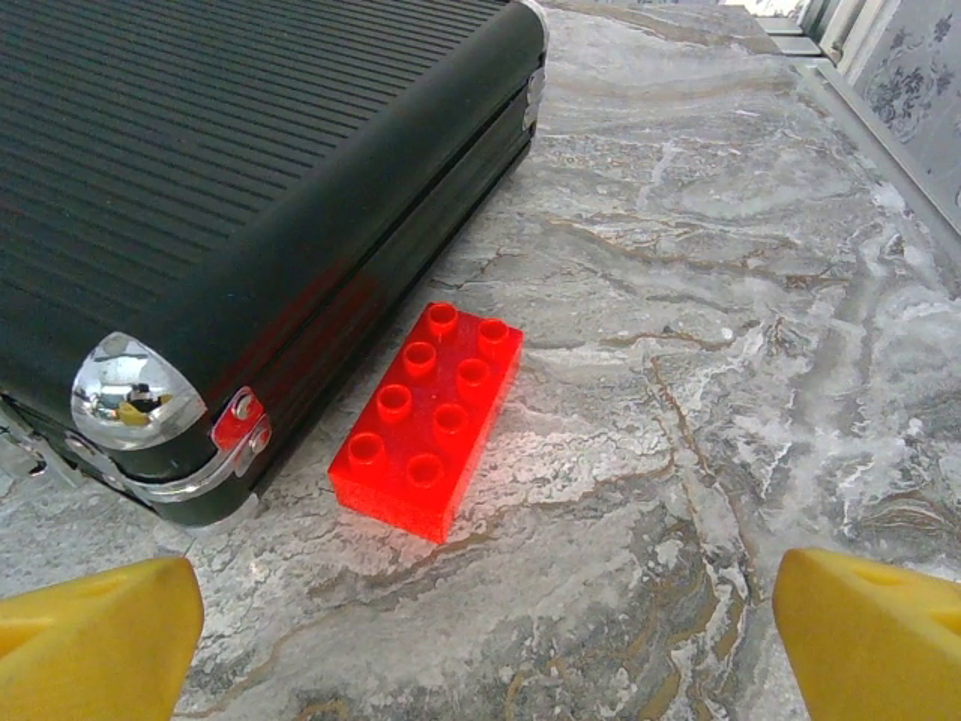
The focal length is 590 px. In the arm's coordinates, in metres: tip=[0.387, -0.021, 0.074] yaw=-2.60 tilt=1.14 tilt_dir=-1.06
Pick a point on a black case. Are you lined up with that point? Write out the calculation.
Black case: pixel (227, 165)
Spot straight below the gripper: (479, 668)
Offset right in the picture ~ -0.061 m
Offset up in the picture ~ 0.093 m
Picture right, in the arm's axes = (cos(yaw), sin(yaw)) = (cos(-2.60), sin(-2.60)) = (-0.857, -0.516)
Picture up, in the arm's axes = (-sin(yaw), cos(yaw)) = (0.516, -0.857)
Move = offset right * picture right + offset up * picture up = -0.061 * (-0.857, -0.516) + 0.093 * (0.516, -0.857) = (0.100, -0.048) m
Target = tip + move = (0.387, -0.021) + (0.100, -0.048) = (0.487, -0.069) m
Distance to move = sqrt(0.100**2 + (-0.048)**2) = 0.111 m
Lined up (within 0.02 m)? 0.111 >= 0.02, so no
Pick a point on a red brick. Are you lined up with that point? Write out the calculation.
Red brick: pixel (431, 416)
Spot straight below the gripper: (479, 668)
Offset right in the picture ~ -0.013 m
Offset up in the picture ~ 0.054 m
Picture right, in the arm's axes = (cos(yaw), sin(yaw)) = (cos(-2.60), sin(-2.60)) = (-0.857, -0.516)
Picture up, in the arm's axes = (-sin(yaw), cos(yaw)) = (0.516, -0.857)
Move = offset right * picture right + offset up * picture up = -0.013 * (-0.857, -0.516) + 0.054 * (0.516, -0.857) = (0.039, -0.040) m
Target = tip + move = (0.387, -0.021) + (0.039, -0.040) = (0.426, -0.061) m
Distance to move = sqrt(0.039**2 + (-0.040)**2) = 0.056 m
Lined up (within 0.02 m)? 0.056 >= 0.02, so no
